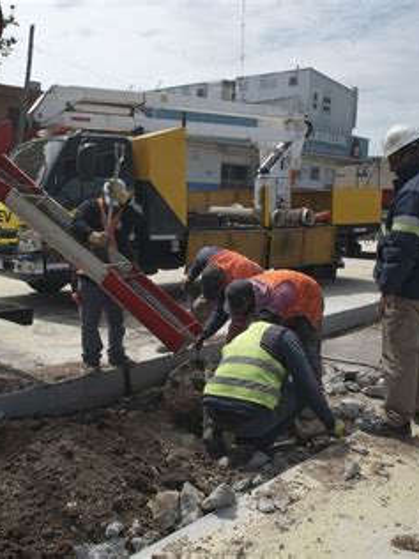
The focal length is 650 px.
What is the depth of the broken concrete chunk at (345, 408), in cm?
484.0
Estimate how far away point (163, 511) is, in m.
3.432
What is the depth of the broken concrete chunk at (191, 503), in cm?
340.0
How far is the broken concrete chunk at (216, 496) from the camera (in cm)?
335.2
